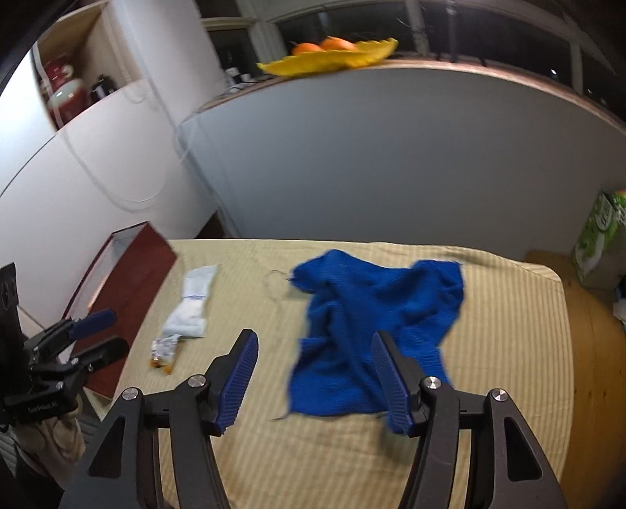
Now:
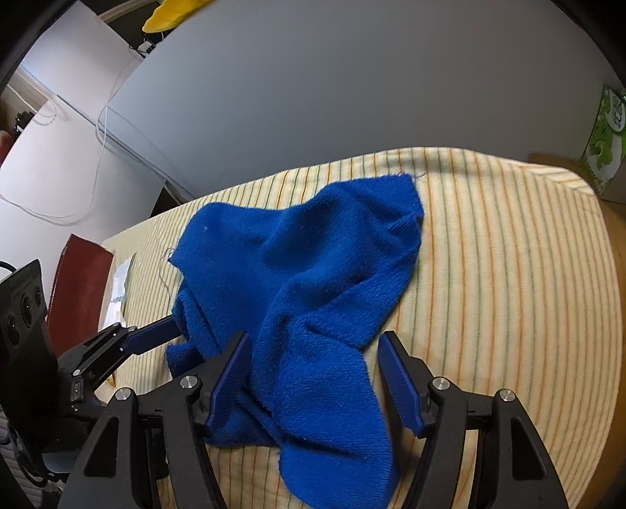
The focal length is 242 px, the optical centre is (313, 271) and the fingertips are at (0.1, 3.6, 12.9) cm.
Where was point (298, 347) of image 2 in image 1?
[407, 342]
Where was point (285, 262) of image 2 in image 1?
[391, 298]
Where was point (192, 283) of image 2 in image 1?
[344, 297]
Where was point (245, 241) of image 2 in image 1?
[364, 281]
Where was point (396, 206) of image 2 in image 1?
[452, 279]
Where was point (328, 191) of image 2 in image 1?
[422, 264]
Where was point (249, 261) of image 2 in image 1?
[366, 294]
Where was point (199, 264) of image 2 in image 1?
[346, 287]
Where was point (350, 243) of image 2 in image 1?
[431, 293]
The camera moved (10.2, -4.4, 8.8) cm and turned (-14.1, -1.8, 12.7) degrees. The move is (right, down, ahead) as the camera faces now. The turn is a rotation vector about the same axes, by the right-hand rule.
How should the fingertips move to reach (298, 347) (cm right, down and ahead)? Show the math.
Match in image 1: (407, 342)
Lens distortion: too large to triangulate
Depth ≈ 11.2 cm
Right of the camera ≈ -0.8 cm
Down from the camera ≈ 3.7 cm
From the fingertips = (right, down, depth) − fingertips = (-0.8, 3.7, 11.2) − (0.1, 3.6, 12.9) = (-0.9, 0.1, -1.7) cm
Between the fingers? yes
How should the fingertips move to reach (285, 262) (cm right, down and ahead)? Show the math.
Match in image 1: (391, 298)
Lens distortion: small
With the camera's turn undone = (391, 298) rotated by (14.1, 1.8, -12.7) degrees = (398, 219)
Parallax in x = 398 − 285 = 113 px
Pixels from centre = 398 − 313 = 85 px
Depth = (focal length × move right − pixels from centre × move ahead) / parallax = (242 × 10.2 − 85 × 8.8) / 113 = (2468.4 − 748) / 113 = 1720.4 / 113 = 15.2 cm
Right of the camera = (x − centre x) × depth / focal length = (285 − 313) × 15.2 / 242 = -1.8 cm
Down from the camera = (y − centre y) × depth / focal length = (262 − 271) × 15.2 / 242 = -0.6 cm
From the fingertips = (right, down, depth) − fingertips = (-1.8, -0.6, 15.2) − (0.1, 3.6, 12.9) = (-1.9, -4.2, 2.3) cm
Between the fingers? no
